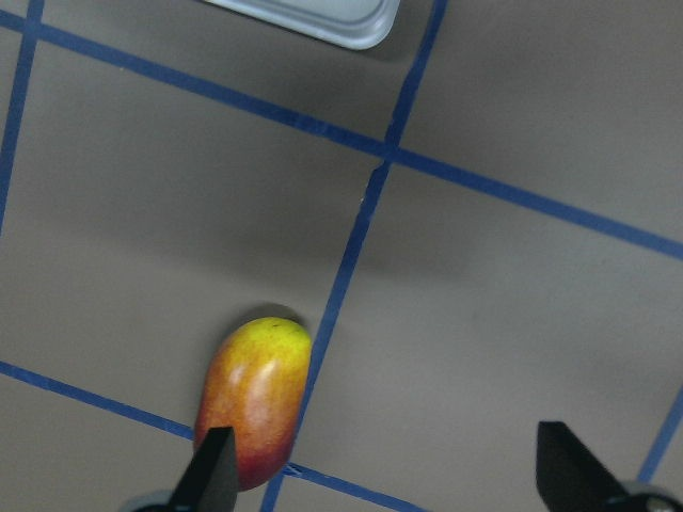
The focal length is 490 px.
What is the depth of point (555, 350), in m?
0.297
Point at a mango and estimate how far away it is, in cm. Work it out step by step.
Pixel: (254, 383)
Edge pixels: (203, 391), (298, 412)
Size in pixels = sqrt((298 - 203)**2 + (412 - 391)**2) = 97 px
True size ~ 5.9 cm
Depth = focal length * true size / size in pixels = 490 * 5.9 / 97 = 29.8 cm
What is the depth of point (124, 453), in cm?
33.4
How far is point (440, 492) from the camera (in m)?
0.323
